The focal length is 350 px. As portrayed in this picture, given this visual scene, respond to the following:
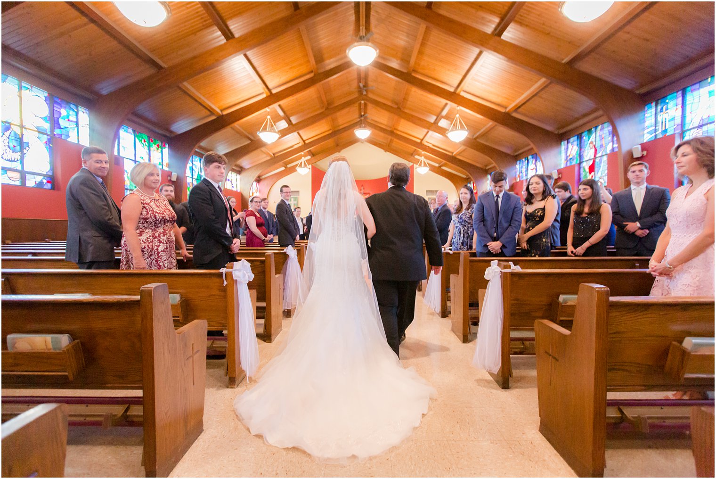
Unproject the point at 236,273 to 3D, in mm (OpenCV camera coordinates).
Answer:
(-771, 213, 2213)

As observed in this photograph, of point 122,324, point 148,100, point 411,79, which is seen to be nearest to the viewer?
point 122,324

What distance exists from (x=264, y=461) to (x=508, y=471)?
103 cm

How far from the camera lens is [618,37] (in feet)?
17.2

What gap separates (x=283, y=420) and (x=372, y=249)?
1239 millimetres

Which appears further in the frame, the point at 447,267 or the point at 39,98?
the point at 39,98

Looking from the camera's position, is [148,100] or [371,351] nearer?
[371,351]

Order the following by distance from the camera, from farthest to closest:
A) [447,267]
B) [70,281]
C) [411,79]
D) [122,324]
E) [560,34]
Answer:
[411,79] → [560,34] → [447,267] → [70,281] → [122,324]

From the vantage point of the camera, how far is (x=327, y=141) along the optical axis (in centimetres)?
1565

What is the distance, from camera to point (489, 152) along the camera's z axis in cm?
1138

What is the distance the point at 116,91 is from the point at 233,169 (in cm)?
676

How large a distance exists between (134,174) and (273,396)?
1735 millimetres

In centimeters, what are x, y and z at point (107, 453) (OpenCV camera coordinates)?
(-112, 96, 156)

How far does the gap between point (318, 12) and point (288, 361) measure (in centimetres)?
611

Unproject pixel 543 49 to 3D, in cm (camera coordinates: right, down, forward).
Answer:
(322, -330, 608)

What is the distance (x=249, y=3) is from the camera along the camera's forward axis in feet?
17.8

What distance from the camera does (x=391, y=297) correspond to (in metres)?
2.52

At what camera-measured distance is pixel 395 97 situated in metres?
10.7

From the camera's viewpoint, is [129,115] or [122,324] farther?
[129,115]

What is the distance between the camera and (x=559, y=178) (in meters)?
8.84

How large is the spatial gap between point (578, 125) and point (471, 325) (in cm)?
710

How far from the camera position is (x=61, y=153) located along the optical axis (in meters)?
5.98

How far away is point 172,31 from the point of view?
217 inches
